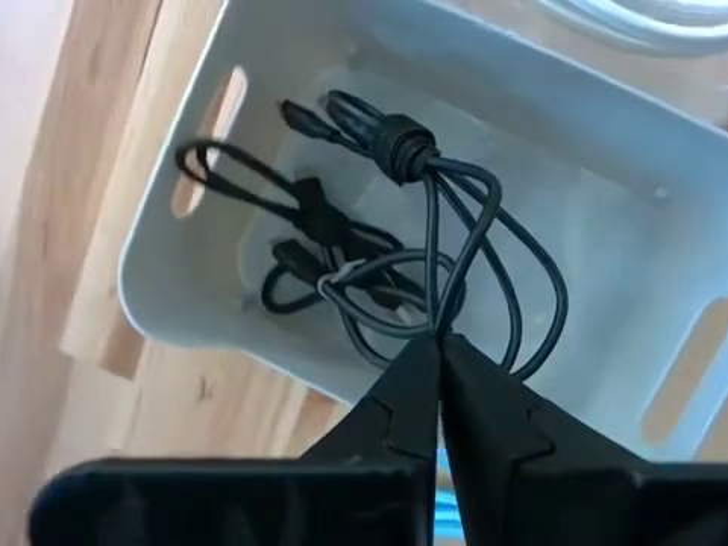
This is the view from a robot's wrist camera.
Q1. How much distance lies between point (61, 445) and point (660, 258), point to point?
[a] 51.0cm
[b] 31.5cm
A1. [b] 31.5cm

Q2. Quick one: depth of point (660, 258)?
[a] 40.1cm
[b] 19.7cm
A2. [b] 19.7cm

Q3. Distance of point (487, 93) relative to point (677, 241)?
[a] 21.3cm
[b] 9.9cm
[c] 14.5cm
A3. [b] 9.9cm

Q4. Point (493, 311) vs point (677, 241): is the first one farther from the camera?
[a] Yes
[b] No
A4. [a] Yes

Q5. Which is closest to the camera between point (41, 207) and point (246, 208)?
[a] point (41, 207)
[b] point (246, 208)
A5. [b] point (246, 208)

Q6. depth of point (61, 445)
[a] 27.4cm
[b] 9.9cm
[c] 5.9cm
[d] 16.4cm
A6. [a] 27.4cm

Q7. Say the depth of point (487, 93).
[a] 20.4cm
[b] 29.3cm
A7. [a] 20.4cm

